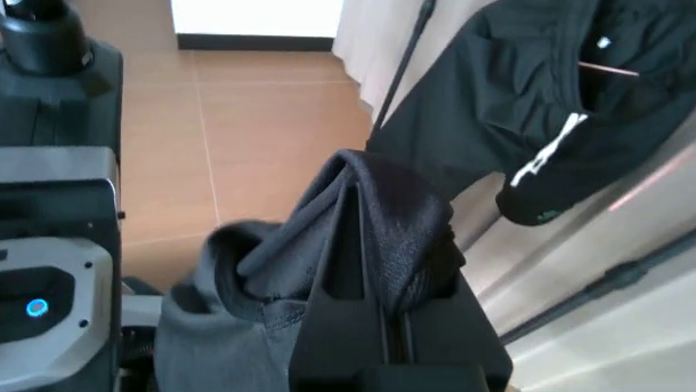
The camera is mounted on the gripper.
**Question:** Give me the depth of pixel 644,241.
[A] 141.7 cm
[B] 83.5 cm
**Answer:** B

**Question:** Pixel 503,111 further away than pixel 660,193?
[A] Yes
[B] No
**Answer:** B

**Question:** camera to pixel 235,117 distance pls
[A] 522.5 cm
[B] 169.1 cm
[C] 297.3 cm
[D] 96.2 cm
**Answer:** B

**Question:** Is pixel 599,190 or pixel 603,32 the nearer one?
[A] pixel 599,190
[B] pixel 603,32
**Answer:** B

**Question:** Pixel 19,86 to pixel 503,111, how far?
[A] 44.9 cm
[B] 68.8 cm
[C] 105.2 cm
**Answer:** B

